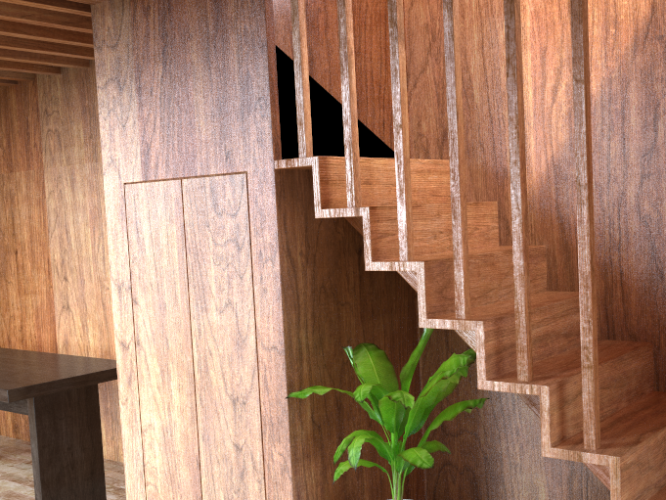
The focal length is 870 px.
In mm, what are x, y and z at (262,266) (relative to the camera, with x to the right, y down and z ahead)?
(-250, 60, 3104)

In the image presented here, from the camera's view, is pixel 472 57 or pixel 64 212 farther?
pixel 64 212

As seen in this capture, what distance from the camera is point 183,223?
3.36m

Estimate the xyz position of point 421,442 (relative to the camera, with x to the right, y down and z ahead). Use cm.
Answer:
(29, 64, 286)

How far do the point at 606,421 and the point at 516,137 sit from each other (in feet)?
3.10

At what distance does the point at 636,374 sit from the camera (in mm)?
2916

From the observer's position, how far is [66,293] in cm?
537

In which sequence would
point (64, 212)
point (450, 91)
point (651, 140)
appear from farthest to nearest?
1. point (64, 212)
2. point (651, 140)
3. point (450, 91)

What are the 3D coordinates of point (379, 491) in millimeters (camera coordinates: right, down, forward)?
(190, 978, 3477)

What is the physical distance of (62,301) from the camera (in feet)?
17.7

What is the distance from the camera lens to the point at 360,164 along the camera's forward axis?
3.07 meters

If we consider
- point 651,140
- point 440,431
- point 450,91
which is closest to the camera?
point 450,91

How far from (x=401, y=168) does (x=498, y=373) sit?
0.70m

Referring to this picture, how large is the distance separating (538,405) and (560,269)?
2.11 feet

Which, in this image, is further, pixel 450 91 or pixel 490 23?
pixel 490 23

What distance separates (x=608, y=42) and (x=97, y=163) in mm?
3085

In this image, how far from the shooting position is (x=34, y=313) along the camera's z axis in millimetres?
5615

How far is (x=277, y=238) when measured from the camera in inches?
120

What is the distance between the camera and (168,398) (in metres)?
3.49

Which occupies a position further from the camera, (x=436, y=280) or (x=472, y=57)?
(x=472, y=57)

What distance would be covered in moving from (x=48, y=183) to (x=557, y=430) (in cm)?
391

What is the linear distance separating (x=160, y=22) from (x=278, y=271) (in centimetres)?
109

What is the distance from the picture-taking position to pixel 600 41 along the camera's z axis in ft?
10.2
